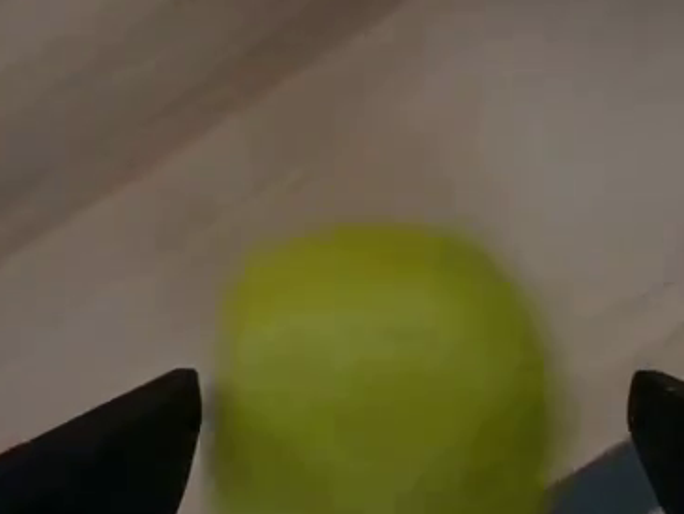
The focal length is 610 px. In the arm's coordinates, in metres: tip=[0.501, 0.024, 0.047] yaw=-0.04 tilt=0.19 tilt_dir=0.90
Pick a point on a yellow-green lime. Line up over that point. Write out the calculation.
Yellow-green lime: at (380, 412)
Spot straight below the gripper: (418, 390)
Error right in the picture: about -0.007 m
Error up in the picture: about -0.004 m
Picture right, in the arm's axes = (cos(yaw), sin(yaw)) = (cos(-0.04), sin(-0.04)) = (0.999, -0.040)
Picture up, in the arm's axes = (-sin(yaw), cos(yaw)) = (0.040, 0.999)
Move = error right * picture right + error up * picture up = -0.007 * (0.999, -0.040) + (-0.004) * (0.040, 0.999) = (-0.007, -0.004) m
Goal = tip + move = (0.501, 0.024) + (-0.007, -0.004) = (0.494, 0.020) m
Distance to move = sqrt((-0.007)^2 + (-0.004)^2) = 0.008 m
Lined up already (within 0.02 m)? 0.008 < 0.02, so yes
